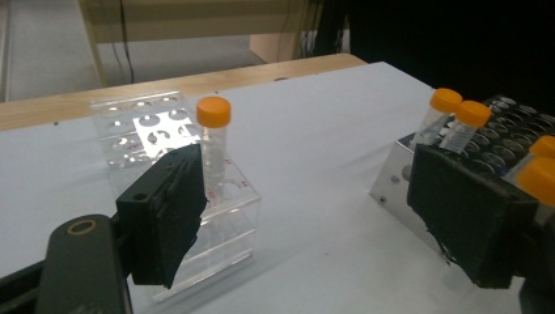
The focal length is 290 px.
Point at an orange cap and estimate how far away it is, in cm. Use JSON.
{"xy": [212, 106], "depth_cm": 17.0}
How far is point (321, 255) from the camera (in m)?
0.242
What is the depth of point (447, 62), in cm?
105.7
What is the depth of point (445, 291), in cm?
23.3
